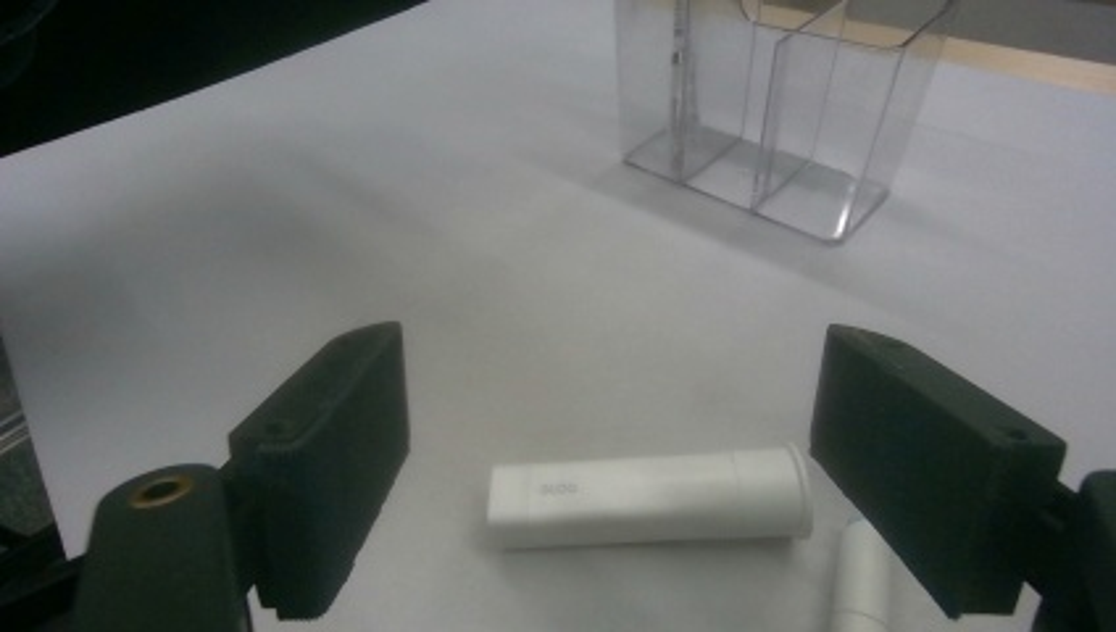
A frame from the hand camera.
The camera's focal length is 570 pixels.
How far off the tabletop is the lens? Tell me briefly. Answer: The camera is 0.172 m above the tabletop.
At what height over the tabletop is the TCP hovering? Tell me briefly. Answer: The fingertips are 0.086 m off the tabletop.
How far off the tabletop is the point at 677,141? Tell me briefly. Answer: Measured up from the tabletop, the point at 677,141 is at 0.026 m.
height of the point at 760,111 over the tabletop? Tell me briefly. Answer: The point at 760,111 is 0.053 m above the tabletop.
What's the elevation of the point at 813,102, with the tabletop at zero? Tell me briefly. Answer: The point at 813,102 is 0.063 m above the tabletop.
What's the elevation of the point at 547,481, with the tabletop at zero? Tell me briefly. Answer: Relative to the tabletop, the height of the point at 547,481 is 0.022 m.
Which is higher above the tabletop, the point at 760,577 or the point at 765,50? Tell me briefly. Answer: The one that's higher is the point at 765,50.
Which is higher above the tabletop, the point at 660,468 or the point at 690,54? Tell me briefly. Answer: The one that's higher is the point at 690,54.
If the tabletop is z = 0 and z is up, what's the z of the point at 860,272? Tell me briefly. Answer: Measured up from the tabletop, the point at 860,272 is at 0.000 m.
